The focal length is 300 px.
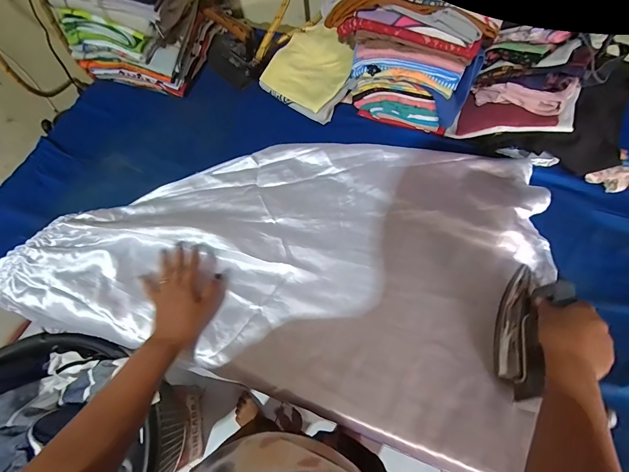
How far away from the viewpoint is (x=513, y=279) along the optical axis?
1.758 feet

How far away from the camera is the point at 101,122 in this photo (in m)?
0.718

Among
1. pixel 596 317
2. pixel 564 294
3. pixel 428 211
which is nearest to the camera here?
pixel 596 317

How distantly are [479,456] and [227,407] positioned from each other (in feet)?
3.276

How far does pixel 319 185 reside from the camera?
0.608 meters

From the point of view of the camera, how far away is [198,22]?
0.719 metres

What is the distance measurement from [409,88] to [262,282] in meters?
0.460

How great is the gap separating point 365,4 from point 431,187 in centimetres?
33.2

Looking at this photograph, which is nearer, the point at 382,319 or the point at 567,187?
the point at 382,319

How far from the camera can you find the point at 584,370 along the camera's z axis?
13.37 inches

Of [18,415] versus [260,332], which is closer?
[260,332]

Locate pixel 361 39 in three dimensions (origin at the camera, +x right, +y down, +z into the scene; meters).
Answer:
(0.084, -0.349, 0.541)

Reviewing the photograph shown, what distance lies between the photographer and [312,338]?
47.7cm

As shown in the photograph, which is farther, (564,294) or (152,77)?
(152,77)

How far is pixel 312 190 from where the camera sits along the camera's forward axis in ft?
1.975

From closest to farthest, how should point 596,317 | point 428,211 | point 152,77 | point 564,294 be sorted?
point 596,317 < point 564,294 < point 428,211 < point 152,77

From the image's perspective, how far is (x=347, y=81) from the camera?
662 mm

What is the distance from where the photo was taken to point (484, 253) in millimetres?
542

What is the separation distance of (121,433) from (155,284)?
209mm

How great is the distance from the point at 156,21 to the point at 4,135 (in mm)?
893

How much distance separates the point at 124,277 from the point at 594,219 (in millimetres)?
848

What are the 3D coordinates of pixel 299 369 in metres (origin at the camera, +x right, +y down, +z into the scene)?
(-0.023, 0.199, 0.454)

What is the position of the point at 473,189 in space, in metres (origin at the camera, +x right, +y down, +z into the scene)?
(0.301, -0.088, 0.577)
